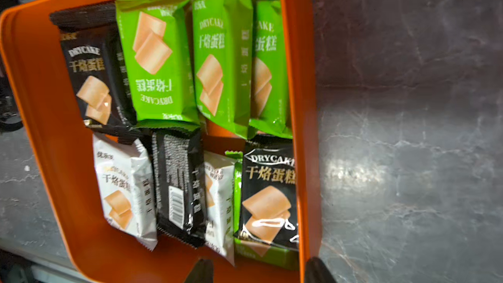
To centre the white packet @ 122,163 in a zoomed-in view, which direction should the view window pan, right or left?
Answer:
Left.
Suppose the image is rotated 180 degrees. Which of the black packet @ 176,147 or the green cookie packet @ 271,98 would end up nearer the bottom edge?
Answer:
The green cookie packet.
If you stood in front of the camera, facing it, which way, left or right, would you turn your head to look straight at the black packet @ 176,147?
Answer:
Right.
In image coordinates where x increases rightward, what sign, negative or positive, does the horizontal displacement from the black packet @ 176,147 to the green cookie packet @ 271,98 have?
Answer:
Positive.
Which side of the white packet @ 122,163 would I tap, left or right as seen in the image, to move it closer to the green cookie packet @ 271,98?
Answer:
Left.
